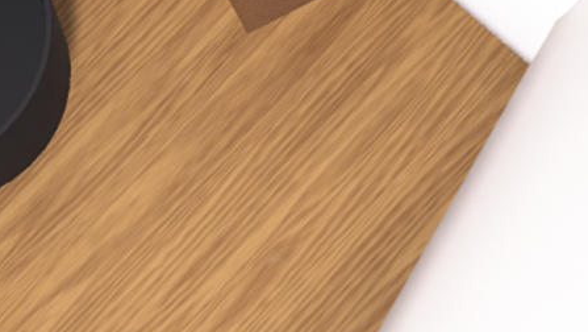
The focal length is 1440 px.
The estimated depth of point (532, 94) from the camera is 287 mm.
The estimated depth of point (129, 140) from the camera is 895 mm.
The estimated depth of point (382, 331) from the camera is 266 mm.
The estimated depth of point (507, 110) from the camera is 300 mm.
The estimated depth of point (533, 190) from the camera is 259 mm.
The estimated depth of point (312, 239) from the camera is 882 mm.
